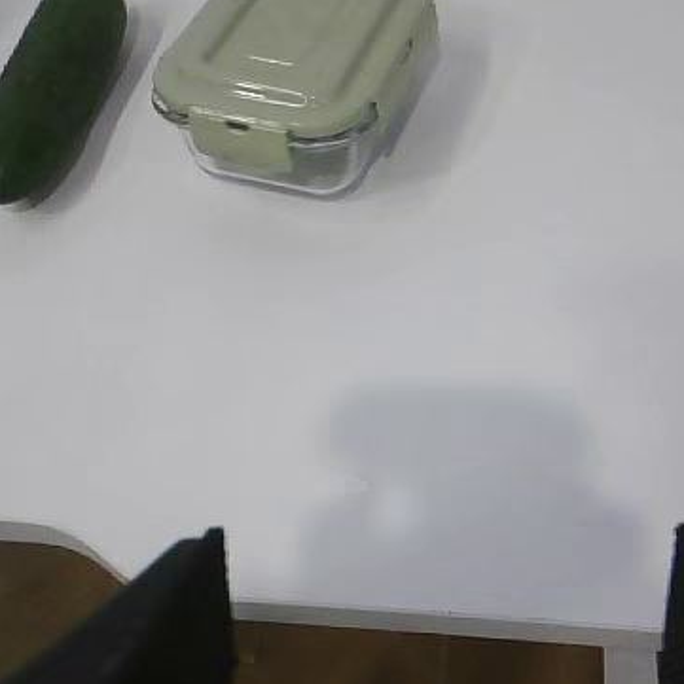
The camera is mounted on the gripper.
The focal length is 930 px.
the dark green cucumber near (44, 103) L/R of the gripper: left
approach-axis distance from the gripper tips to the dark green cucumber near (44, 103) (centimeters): 36.0
